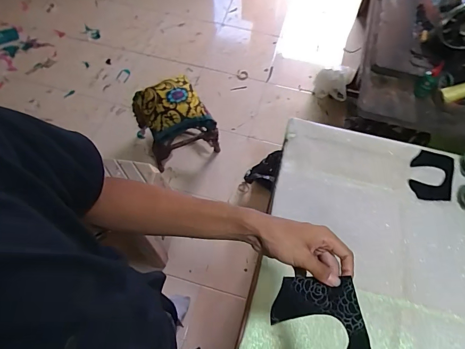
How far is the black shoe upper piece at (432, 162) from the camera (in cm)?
91.2
